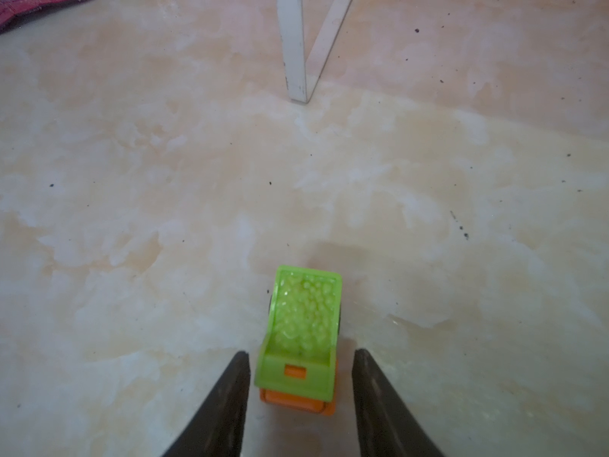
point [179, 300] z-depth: 4.9 in
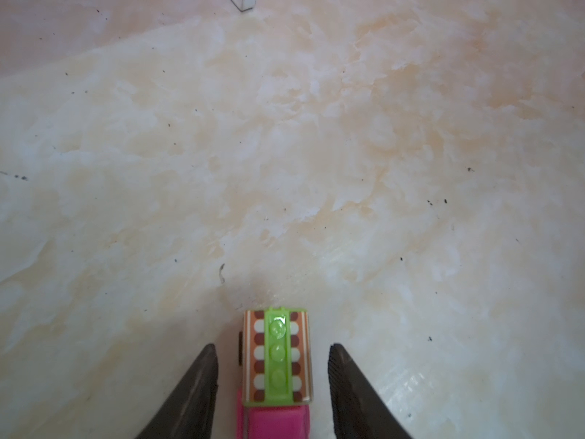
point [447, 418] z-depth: 5.0 in
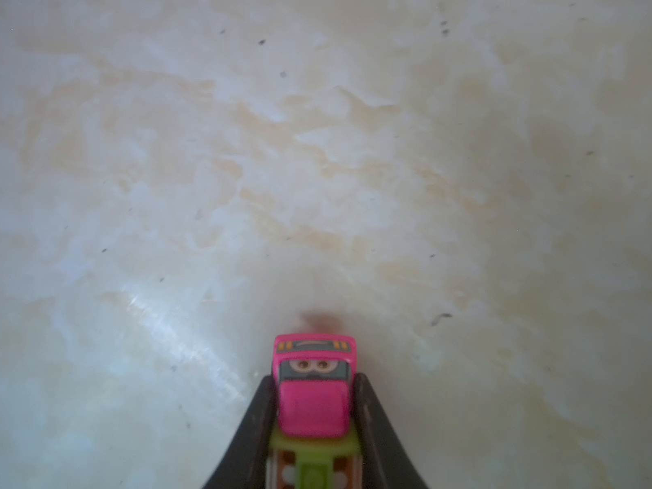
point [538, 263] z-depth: 4.8 in
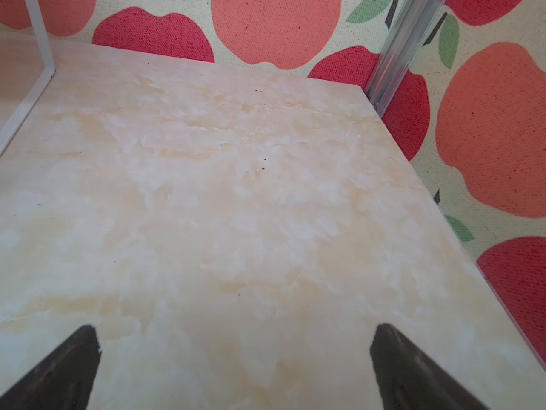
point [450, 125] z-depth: 15.1 in
